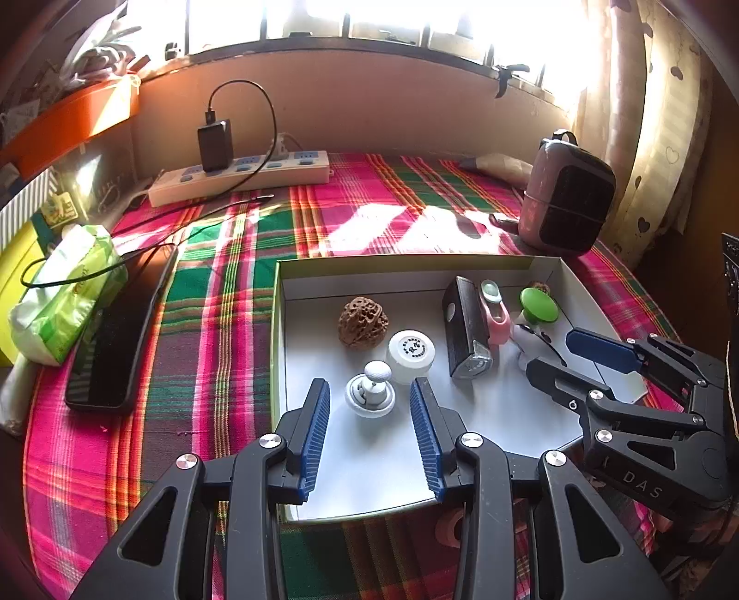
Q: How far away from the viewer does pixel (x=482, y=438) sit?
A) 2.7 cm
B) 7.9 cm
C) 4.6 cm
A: B
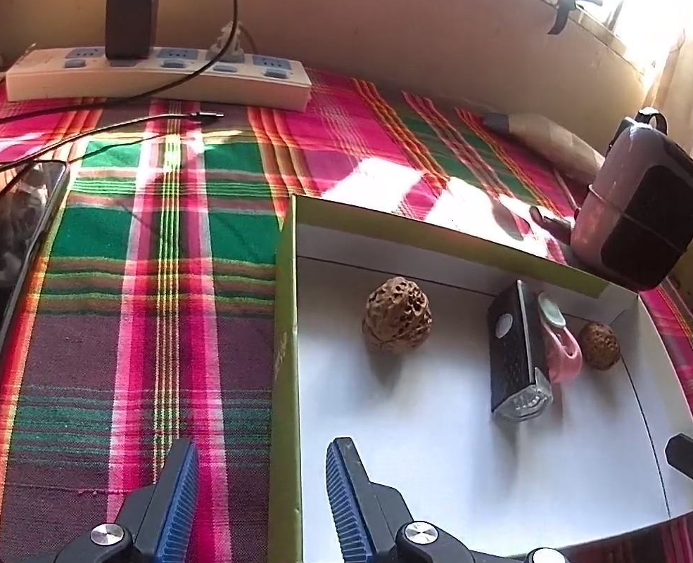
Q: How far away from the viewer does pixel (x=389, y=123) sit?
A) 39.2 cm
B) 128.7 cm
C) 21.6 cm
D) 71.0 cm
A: A
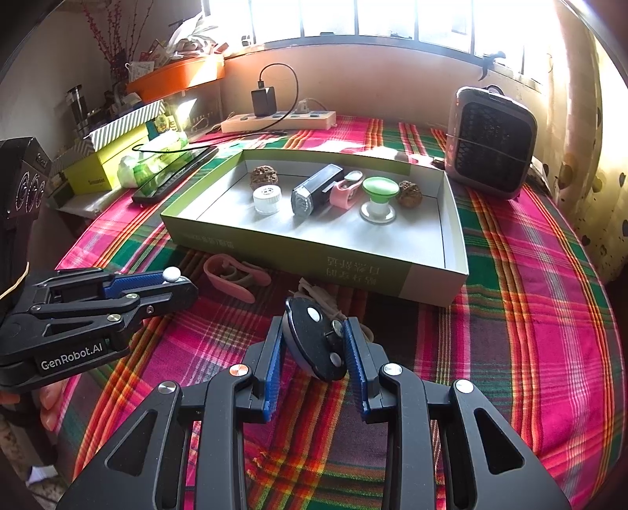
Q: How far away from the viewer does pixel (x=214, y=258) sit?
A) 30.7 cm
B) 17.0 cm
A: B
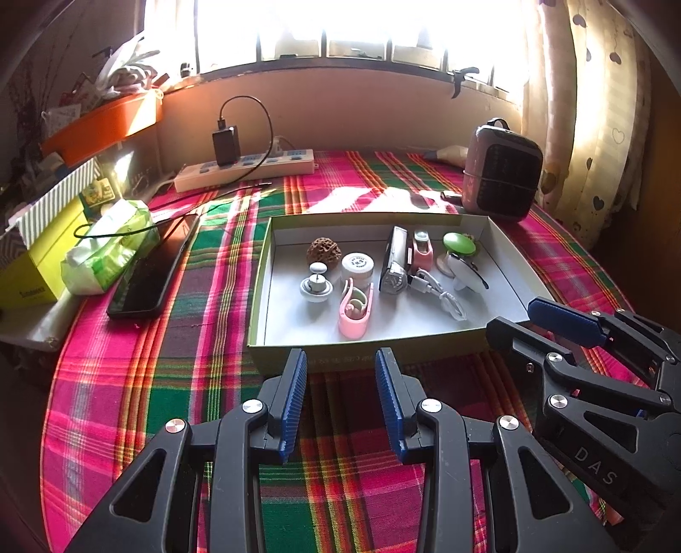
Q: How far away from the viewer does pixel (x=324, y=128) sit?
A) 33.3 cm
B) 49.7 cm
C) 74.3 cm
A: B
